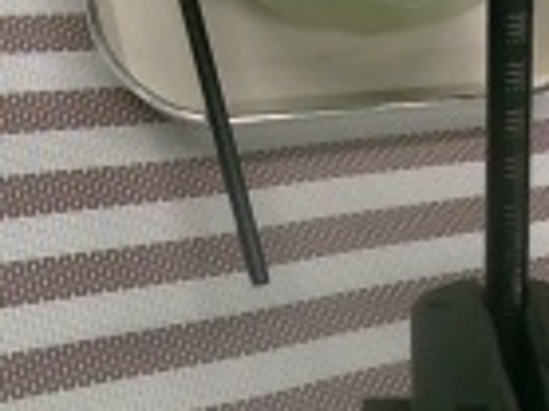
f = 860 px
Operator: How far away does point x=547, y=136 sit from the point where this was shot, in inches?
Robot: 11.0 inches
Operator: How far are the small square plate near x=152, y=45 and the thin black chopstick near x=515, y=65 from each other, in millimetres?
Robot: 170 millimetres
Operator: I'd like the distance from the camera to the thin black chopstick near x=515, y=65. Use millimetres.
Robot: 94 millimetres
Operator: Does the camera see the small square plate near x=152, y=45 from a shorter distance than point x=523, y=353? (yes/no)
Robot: no
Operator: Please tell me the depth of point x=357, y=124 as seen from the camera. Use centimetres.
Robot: 25.8 centimetres
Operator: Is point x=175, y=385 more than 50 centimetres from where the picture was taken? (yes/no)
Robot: no
